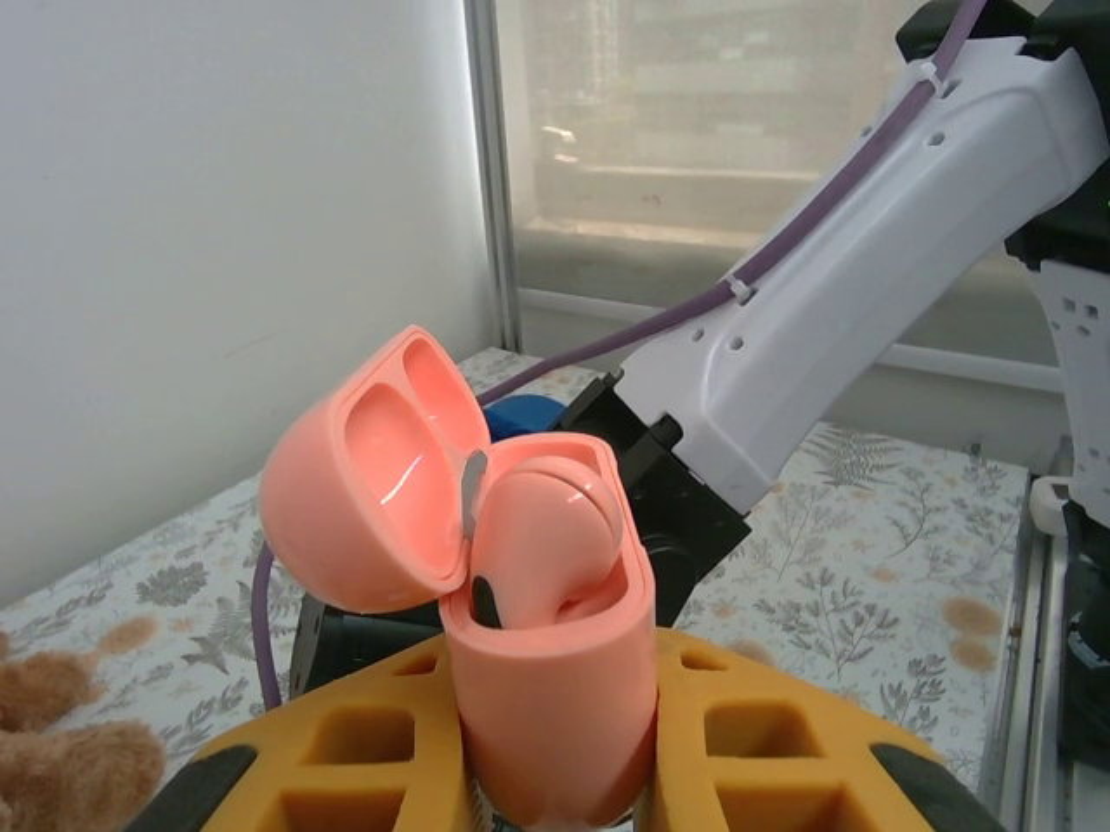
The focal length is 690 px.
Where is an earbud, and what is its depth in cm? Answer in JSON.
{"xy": [548, 529], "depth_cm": 6.4}
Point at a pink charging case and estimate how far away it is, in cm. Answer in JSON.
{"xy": [359, 498], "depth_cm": 5.6}
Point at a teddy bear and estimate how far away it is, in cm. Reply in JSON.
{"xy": [91, 779], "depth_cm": 37.1}
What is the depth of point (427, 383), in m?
0.09
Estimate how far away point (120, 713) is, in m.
0.48
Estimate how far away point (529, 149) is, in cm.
98.0
